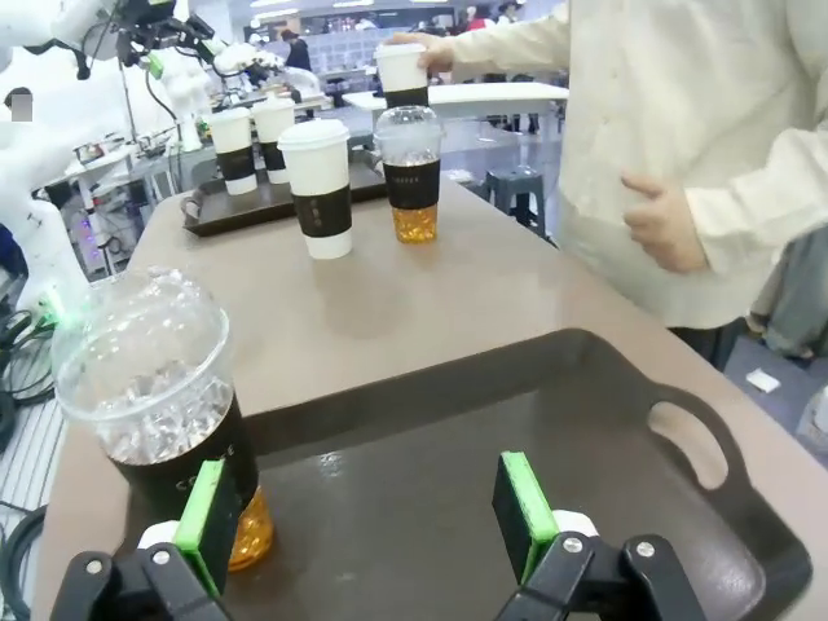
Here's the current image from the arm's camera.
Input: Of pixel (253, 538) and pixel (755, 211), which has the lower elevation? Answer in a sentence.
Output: Pixel (253, 538) is lower.
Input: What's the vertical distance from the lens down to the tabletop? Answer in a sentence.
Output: The camera is at 26.0 centimetres.
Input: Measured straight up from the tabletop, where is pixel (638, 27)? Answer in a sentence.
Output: Its height is 29.0 centimetres.
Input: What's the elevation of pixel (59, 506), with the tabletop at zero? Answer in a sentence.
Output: It's 0.0 centimetres up.
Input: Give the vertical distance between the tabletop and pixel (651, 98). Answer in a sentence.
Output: It's 20.6 centimetres up.
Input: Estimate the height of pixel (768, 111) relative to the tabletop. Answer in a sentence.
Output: Its height is 22.0 centimetres.
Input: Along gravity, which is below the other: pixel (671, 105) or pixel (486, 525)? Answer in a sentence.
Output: It's pixel (486, 525).
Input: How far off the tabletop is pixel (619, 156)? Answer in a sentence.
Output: It's 12.5 centimetres up.
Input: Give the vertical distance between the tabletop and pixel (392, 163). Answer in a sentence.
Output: Its height is 11.5 centimetres.
